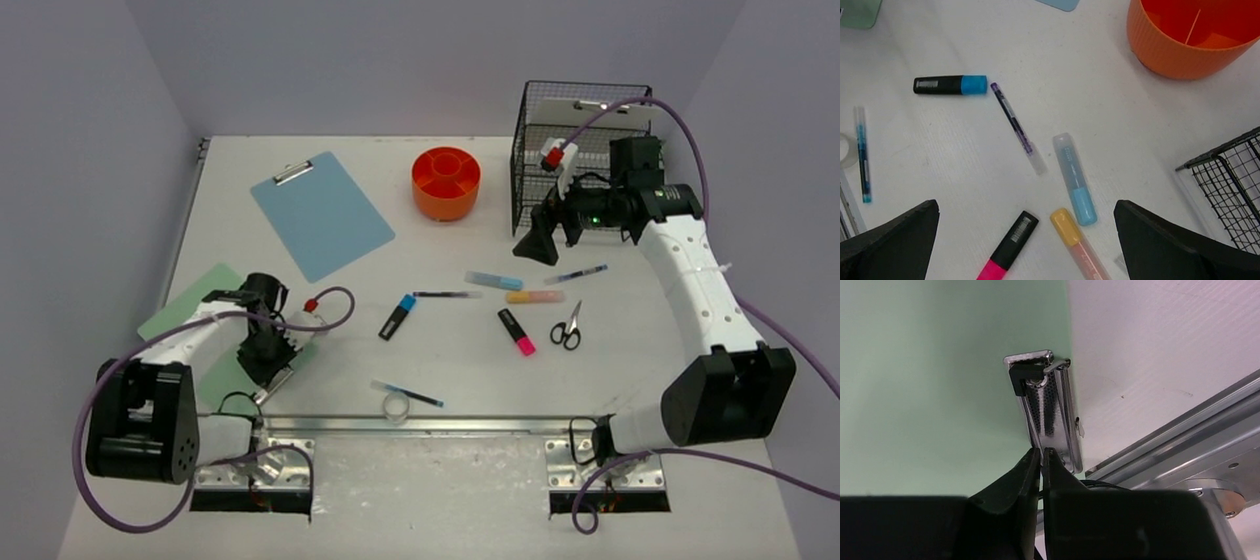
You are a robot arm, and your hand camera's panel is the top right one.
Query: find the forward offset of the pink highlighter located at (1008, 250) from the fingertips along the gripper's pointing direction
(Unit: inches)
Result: 3.3
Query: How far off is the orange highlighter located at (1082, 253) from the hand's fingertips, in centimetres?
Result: 23.7
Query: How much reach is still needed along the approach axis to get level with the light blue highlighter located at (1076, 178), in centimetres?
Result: 15.4
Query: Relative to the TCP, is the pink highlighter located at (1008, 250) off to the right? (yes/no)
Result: no
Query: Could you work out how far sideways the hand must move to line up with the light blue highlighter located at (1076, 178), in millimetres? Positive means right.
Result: +61
